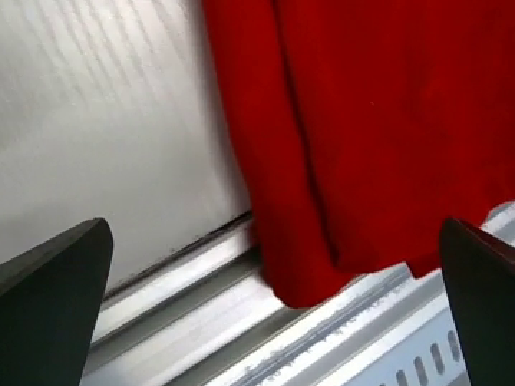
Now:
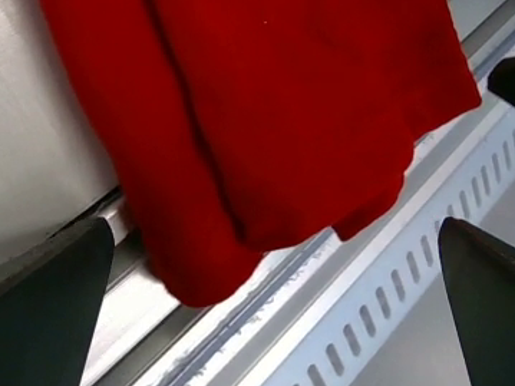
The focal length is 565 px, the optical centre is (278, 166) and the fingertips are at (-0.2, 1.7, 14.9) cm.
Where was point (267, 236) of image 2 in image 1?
[354, 262]
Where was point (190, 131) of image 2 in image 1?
[305, 176]
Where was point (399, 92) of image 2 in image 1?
[480, 166]
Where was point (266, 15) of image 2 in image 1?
[373, 93]
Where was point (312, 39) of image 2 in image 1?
[408, 118]
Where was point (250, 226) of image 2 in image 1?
[342, 253]
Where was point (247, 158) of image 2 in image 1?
[346, 202]
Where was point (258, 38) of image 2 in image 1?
[366, 112]
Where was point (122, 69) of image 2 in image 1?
[263, 125]
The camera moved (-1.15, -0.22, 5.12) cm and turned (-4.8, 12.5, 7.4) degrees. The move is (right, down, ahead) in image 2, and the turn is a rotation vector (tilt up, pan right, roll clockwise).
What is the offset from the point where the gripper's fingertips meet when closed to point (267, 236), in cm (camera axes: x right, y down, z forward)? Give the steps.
In image 1: (354, 262)
Lens distortion: small
Corrected for the turn = (354, 262) rotated by (4.8, -12.5, -7.4) degrees = (239, 211)
Parallax in x = 239 - 267 = -28 px
Pixels from centre = 239 - 278 = -39 px
Depth = (focal length * move right - pixels from centre * move ahead) / parallax = (565 * (-1.15) - (-39) * 5.12) / (-28) = (-649.75 - (-199.68)) / (-28) = -450.07 / (-28) = 16.1 cm
Right of the camera = (x - centre x) * depth / focal length = (267 - 278) * 16.1 / 565 = -0.3 cm
Down from the camera = (y - centre y) * depth / focal length = (236 - 166) * 16.1 / 565 = 2.0 cm
From the fingertips = (right, down, depth) - fingertips = (-0.3, 2.0, 16.1) - (-0.2, 1.7, 14.9) = (-0.1, 0.3, 1.2) cm
If I closed now, would that point be between the fingertips? maybe
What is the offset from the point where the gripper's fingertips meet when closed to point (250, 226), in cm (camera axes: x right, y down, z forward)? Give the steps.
In image 1: (342, 253)
Lens distortion: small
Corrected for the turn = (342, 253) rotated by (4.8, -12.5, -7.4) degrees = (226, 204)
Parallax in x = 226 - 250 = -24 px
Pixels from centre = 226 - 278 = -52 px
Depth = (focal length * move right - pixels from centre * move ahead) / parallax = (565 * (-1.15) - (-52) * 5.12) / (-24) = (-649.75 - (-266.24)) / (-24) = -383.51 / (-24) = 16.0 cm
Right of the camera = (x - centre x) * depth / focal length = (250 - 278) * 16.0 / 565 = -0.8 cm
Down from the camera = (y - centre y) * depth / focal length = (226 - 166) * 16.0 / 565 = 1.7 cm
From the fingertips = (right, down, depth) - fingertips = (-0.8, 1.7, 16.0) - (-0.2, 1.7, 14.9) = (-0.6, 0.0, 1.1) cm
If I closed now, would that point be between the fingertips? maybe
